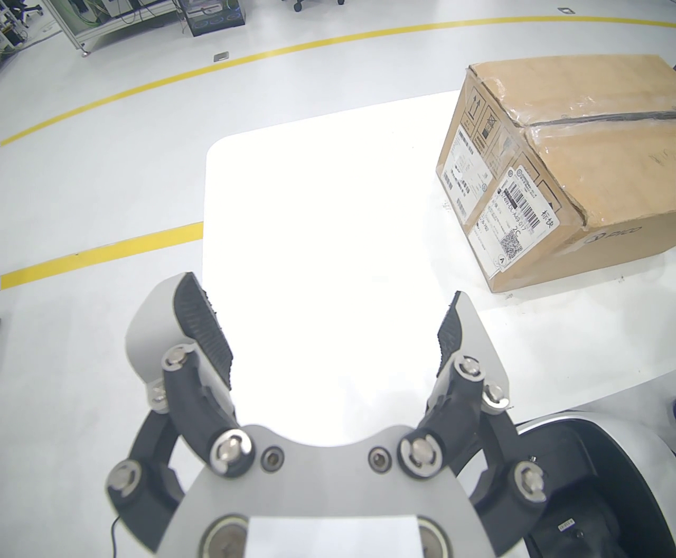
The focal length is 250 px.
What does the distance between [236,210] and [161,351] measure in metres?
0.410

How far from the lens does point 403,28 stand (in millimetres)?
1779

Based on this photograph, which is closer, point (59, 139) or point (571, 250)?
point (571, 250)

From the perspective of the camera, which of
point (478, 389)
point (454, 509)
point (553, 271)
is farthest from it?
point (553, 271)

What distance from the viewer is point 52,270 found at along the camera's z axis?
120.7cm

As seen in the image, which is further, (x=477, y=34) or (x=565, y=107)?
(x=477, y=34)

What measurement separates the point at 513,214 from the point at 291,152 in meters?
0.386

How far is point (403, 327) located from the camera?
338 mm

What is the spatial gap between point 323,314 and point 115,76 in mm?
2920

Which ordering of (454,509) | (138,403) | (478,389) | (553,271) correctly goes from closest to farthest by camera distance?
(454,509) → (478,389) → (553,271) → (138,403)

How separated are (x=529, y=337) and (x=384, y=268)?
0.681ft

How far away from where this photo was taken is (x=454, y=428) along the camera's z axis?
0.069m

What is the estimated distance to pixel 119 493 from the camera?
0.061 meters

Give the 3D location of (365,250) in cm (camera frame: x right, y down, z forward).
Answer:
(5.7, -4.8, 38.6)

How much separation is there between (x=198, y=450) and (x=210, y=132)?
1.845m

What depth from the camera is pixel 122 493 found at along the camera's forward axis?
0.061 meters

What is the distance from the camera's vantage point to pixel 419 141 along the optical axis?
17.93 inches

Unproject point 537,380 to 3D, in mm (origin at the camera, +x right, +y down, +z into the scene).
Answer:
(255, 120, 294)

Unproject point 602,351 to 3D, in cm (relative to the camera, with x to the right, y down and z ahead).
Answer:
(34.8, 8.8, 29.4)

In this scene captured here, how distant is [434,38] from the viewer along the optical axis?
169.4 cm

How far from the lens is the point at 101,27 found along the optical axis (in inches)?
81.84

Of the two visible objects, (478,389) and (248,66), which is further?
(248,66)

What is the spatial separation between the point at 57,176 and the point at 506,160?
7.762ft
